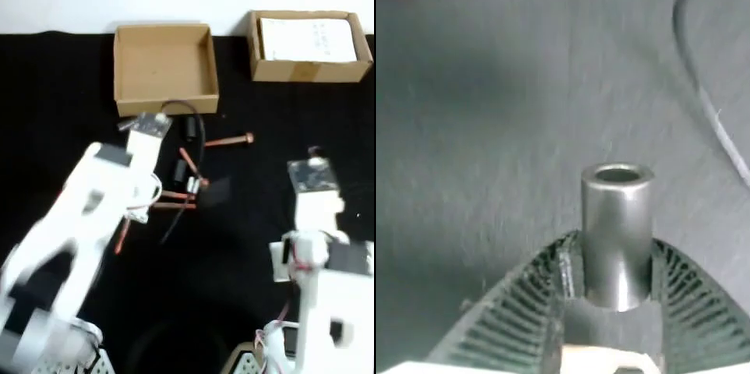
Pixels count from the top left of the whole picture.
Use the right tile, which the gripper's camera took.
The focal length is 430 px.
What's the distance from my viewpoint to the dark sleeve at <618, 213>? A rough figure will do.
approx. 11 centimetres
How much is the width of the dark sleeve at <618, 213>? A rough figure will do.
approx. 2 centimetres
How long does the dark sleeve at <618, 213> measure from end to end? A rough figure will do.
approx. 4 centimetres
